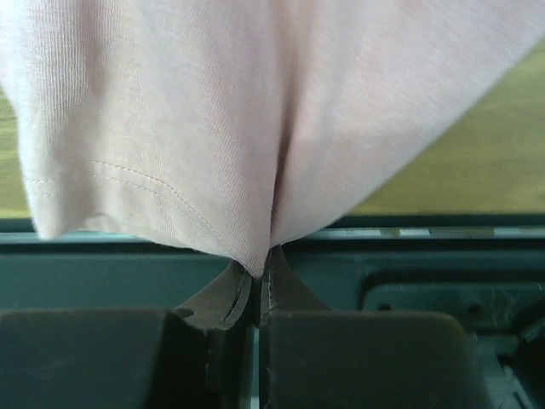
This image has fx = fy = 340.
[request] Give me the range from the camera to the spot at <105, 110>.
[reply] Depth: 11.8 cm.
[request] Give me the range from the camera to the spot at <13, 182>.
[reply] Depth: 13.9 cm.
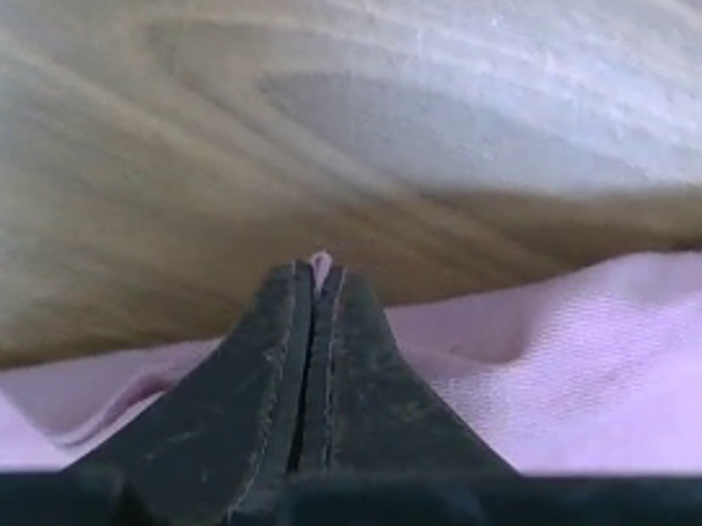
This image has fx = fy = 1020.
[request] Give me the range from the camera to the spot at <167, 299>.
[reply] Depth: 19.6 cm.
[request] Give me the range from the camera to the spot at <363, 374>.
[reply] Depth: 10.0 cm.
